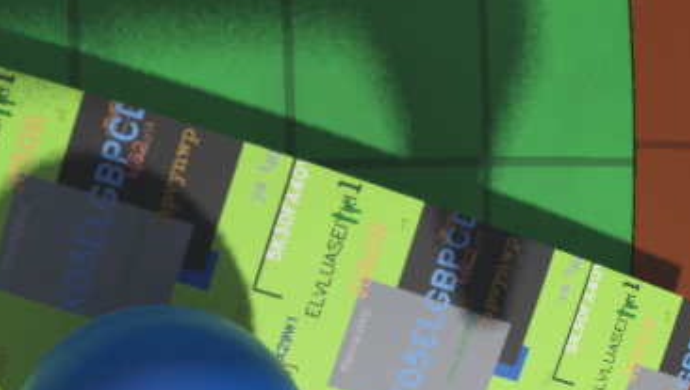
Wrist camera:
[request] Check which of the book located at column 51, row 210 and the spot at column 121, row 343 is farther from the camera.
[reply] The book located at column 51, row 210
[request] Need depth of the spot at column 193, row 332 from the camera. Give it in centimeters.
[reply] 9.9 centimeters
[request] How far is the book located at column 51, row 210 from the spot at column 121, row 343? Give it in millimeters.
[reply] 36 millimeters
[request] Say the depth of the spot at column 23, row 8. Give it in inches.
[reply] 5.1 inches
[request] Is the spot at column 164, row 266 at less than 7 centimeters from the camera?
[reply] No
